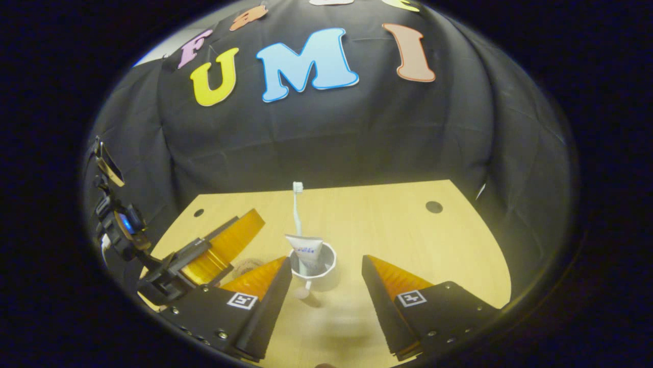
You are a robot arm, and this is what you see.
Q1. So how far away from us is the surface at (270, 250) in this picture? Use inches. Use a full sentence.
A1. The camera sees the surface at (270, 250) at a depth of 13.9 inches.

Q2. Camera-to-surface at (284, 99) range? Use inches. Use a full sentence.
A2. The camera is separated from the surface at (284, 99) by 19.6 inches.

Q3. Is the surface at (391, 115) nearer than 40 inches to the camera or not? (Y/N)
A3. Y

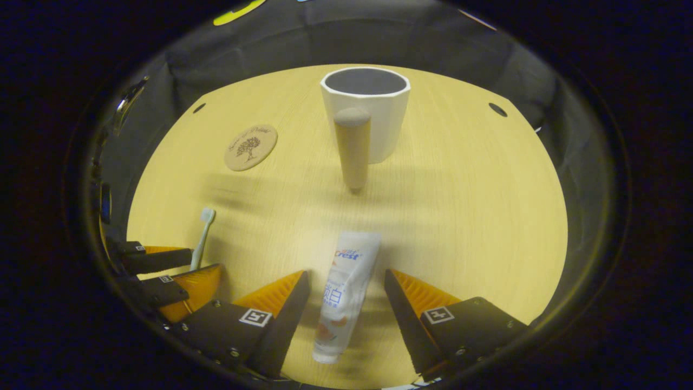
Q4. So how far away from us is the surface at (474, 104) in this picture? Use inches. Use a full sentence.
A4. The camera sees the surface at (474, 104) at a depth of 9.3 inches.

Q5. Camera-to-surface at (210, 164) range? Use inches. Use a full sentence.
A5. The camera is separated from the surface at (210, 164) by 8.5 inches.

Q6. Is the surface at (332, 153) nearer than 3.4 inches to the camera or not? (Y/N)
A6. N

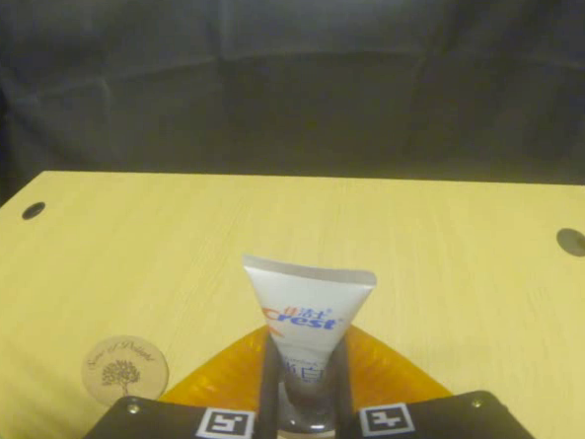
Q7. So how far away from us is the surface at (126, 350) in this picture? Use inches. Use a full sentence.
A7. The camera sees the surface at (126, 350) at a depth of 9.6 inches.

Q8. Camera-to-surface at (222, 392) range? Use inches. Use a full sentence.
A8. The camera is separated from the surface at (222, 392) by 3.6 inches.

Q9. Is the surface at (360, 32) nearer than 40 inches to the camera or not? (Y/N)
A9. Y

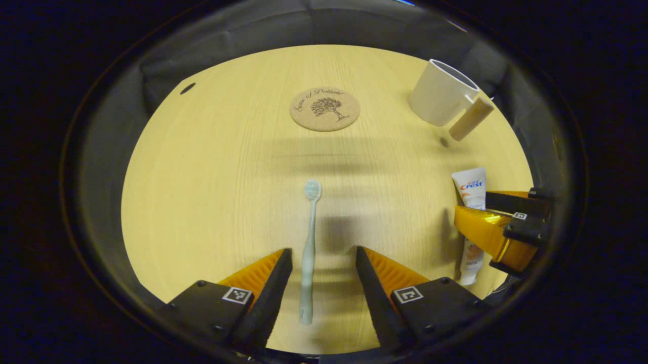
Q10. So how far away from us is the surface at (343, 189) in this picture? Use inches. Use a full sentence.
A10. The camera sees the surface at (343, 189) at a depth of 7.1 inches.

Q11. Camera-to-surface at (386, 286) range? Use inches. Use a full sentence.
A11. The camera is separated from the surface at (386, 286) by 3.3 inches.

Q12. Is the surface at (301, 164) nearer than 10 inches to the camera or not? (Y/N)
A12. Y

